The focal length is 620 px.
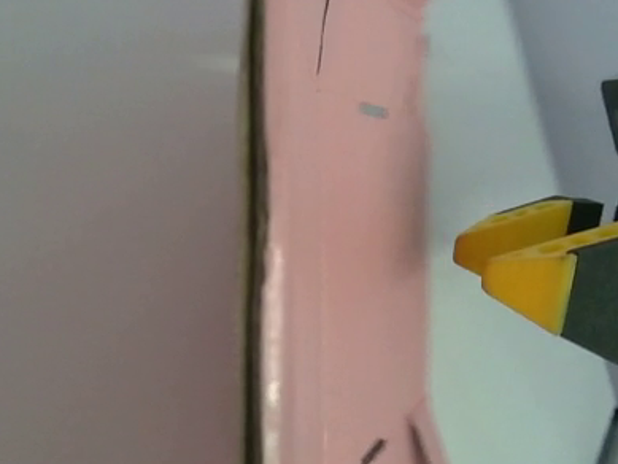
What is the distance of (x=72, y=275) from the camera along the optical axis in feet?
0.591

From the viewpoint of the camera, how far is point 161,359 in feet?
0.657

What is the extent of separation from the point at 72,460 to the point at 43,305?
0.044m

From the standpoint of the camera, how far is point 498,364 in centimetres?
45.2

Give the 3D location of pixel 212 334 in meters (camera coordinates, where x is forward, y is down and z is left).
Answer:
(0.223, 0.037, 0.035)

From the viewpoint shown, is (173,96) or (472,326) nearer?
(173,96)

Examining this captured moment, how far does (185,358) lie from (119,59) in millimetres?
106

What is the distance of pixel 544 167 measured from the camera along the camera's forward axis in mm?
701

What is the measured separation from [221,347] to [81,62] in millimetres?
109

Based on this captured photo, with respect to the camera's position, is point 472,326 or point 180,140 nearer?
point 180,140

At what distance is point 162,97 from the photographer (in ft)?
0.755

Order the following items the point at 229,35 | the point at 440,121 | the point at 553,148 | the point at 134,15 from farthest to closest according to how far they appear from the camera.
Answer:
the point at 553,148, the point at 440,121, the point at 229,35, the point at 134,15

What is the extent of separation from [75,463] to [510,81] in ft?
1.978

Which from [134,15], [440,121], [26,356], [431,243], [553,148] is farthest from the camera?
[553,148]

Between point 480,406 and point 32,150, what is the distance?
1.099ft

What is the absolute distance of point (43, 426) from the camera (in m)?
0.161

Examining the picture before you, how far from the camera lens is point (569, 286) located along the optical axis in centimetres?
23.8

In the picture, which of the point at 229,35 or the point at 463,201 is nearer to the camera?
the point at 229,35

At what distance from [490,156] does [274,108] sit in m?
0.509

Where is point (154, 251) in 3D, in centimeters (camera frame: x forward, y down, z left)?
(20.9, 0.7, 5.3)

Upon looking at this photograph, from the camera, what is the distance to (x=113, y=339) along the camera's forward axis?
187 mm

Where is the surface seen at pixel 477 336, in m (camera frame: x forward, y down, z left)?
(0.431, 0.072, -0.115)

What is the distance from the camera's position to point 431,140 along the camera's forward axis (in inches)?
17.33
